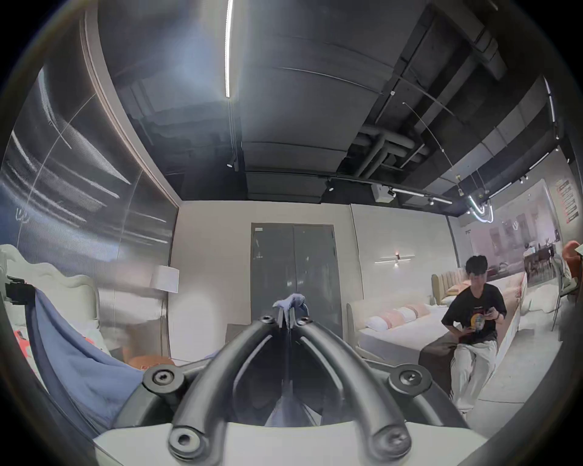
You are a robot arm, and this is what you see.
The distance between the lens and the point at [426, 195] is 2.7 m.
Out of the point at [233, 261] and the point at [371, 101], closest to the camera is the point at [371, 101].
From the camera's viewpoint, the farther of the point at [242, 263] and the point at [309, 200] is the point at [309, 200].
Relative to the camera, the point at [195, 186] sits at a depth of 2.9 m.
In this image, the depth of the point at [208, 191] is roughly 2.9 m.
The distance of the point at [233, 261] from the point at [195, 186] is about 1.7 m.
